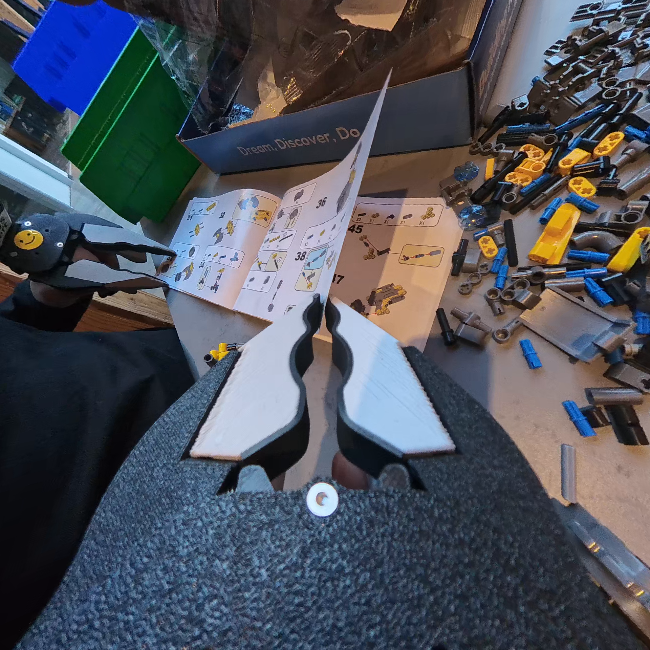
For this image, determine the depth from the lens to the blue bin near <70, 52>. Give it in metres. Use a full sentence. From the viewpoint of this photo, the blue bin near <70, 52> is 0.505 m away.
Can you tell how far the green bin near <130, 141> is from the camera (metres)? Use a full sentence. The camera sees the green bin near <130, 141> at a depth of 0.340 m.
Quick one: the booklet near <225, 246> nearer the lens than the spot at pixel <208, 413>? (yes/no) No.
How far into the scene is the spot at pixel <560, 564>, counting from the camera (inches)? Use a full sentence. Along the camera's viewing axis, the spot at pixel <560, 564> is 1.8 in out.
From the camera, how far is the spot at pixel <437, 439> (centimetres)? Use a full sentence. In this image, the depth of the spot at pixel <437, 439> is roughly 6.7 cm.
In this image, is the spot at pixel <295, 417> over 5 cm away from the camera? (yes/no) Yes.
